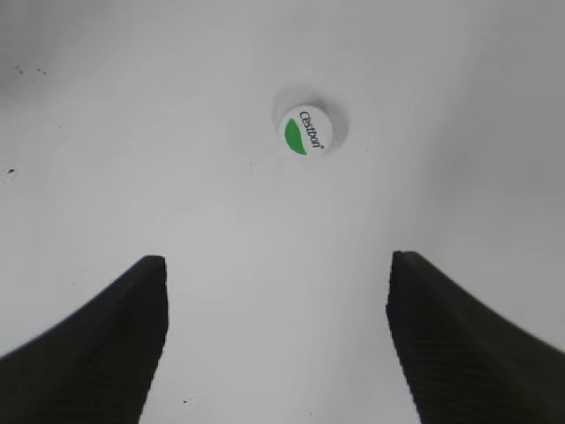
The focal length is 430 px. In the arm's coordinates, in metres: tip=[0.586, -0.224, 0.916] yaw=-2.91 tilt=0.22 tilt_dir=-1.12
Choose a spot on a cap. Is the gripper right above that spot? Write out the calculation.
Cap: pixel (306, 131)
Where the gripper would land: (287, 193)
Error right in the picture ≈ 0.010 m
Error up in the picture ≈ 0.036 m
Picture right, in the arm's axes = (cos(yaw), sin(yaw)) = (cos(-2.91), sin(-2.91)) = (-0.973, -0.230)
Picture up, in the arm's axes = (-sin(yaw), cos(yaw)) = (0.230, -0.973)
Move = error right × picture right + error up × picture up = 0.010 × (-0.973, -0.230) + 0.036 × (0.230, -0.973) = (-0.001, -0.037) m
Goal = tip + move = (0.586, -0.224) + (-0.001, -0.037) = (0.585, -0.261) m
Distance to move = √((-0.001)² + (-0.037)²) = 0.037 m
Lined up (within 0.02 m)? 0.037 ≥ 0.02, so no
